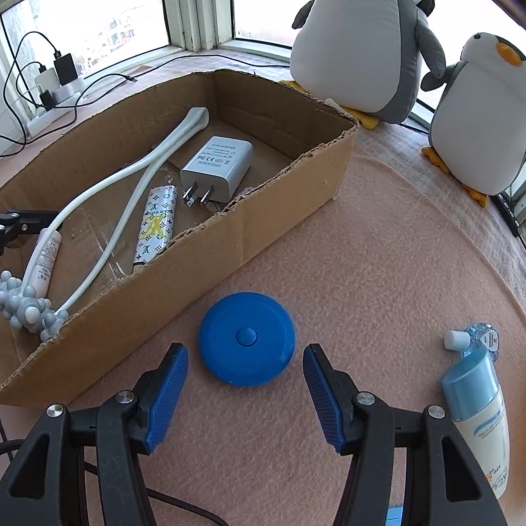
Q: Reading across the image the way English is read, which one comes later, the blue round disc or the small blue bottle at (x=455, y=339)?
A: The small blue bottle.
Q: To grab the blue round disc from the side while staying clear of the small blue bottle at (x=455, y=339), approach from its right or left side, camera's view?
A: Left.
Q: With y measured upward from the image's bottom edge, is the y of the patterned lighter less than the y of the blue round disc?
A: No.
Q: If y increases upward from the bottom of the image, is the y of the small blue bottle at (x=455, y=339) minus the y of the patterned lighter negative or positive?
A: Negative.
